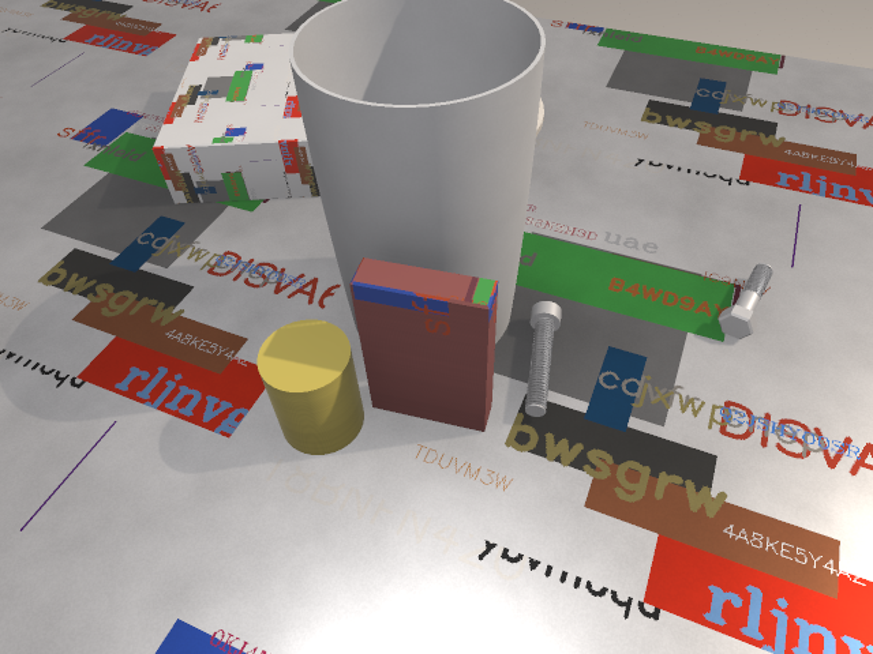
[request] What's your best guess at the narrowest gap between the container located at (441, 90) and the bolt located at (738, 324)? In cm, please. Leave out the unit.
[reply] 8.4
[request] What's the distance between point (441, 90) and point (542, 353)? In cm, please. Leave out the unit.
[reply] 10.8
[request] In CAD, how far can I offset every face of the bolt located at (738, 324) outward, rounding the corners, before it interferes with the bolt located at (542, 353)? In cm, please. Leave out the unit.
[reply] 6.3
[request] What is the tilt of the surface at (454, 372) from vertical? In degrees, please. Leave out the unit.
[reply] 0
